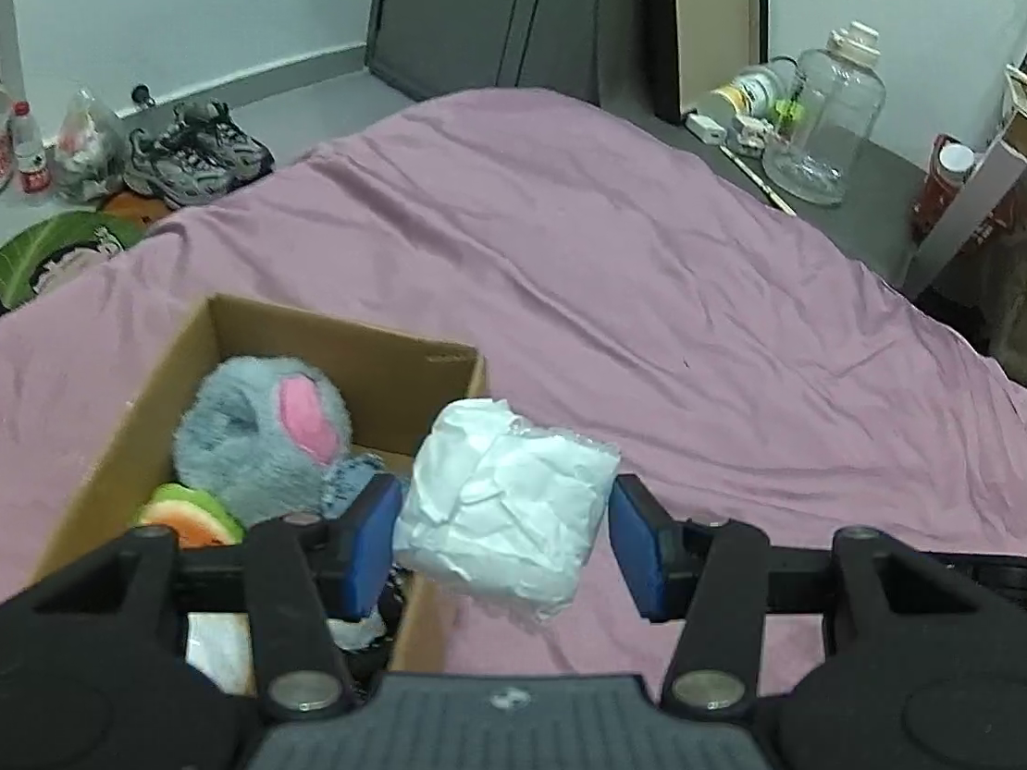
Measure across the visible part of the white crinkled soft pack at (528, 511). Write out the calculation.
Physical size: about 4.0 cm
Endpoints: (413, 470), (595, 536)
Apparent size = sqrt((595 - 413)^2 + (536 - 470)^2) = 194 px
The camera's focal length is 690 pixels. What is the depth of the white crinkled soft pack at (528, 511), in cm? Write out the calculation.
Depth = focal length * physical size / apparent size = 690 * 4.0 / 194 = 14.2 cm
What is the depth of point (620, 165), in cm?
64.5
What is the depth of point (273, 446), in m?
0.289
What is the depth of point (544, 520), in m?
0.132
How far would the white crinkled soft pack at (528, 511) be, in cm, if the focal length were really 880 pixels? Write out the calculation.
Depth = focal length * physical size / apparent size = 880 * 4.0 / 194 = 18.1 cm
